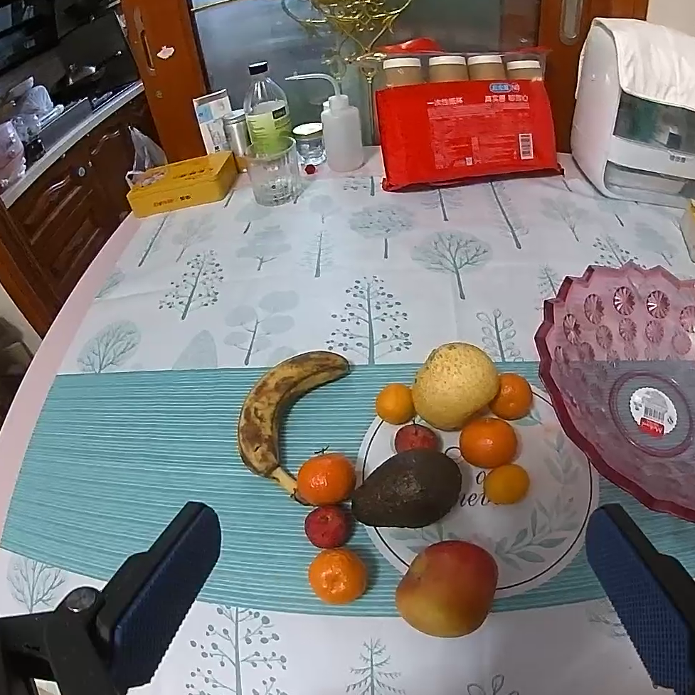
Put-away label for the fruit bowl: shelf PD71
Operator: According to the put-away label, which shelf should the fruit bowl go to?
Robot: Shelf PD71
Operator: How wide must the gripper open to fit around the dark avocado @ (406, 489)?
Robot: The width across the dark avocado @ (406, 489) works out to 0.080 m.
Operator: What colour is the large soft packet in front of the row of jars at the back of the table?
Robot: Bright red
Operator: Please report the distance between the lens and the white round mat @ (550, 492).
Robot: The camera is separated from the white round mat @ (550, 492) by 0.341 m.
Operator: What distance is there between the pale yellow pear @ (456, 385) and the small red fruit @ (326, 526)?
Robot: A straight line from the pale yellow pear @ (456, 385) to the small red fruit @ (326, 526) would be 0.143 m long.
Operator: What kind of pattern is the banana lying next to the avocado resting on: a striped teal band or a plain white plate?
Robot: The banana is resting on the striped teal band.
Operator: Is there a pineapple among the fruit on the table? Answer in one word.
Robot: No
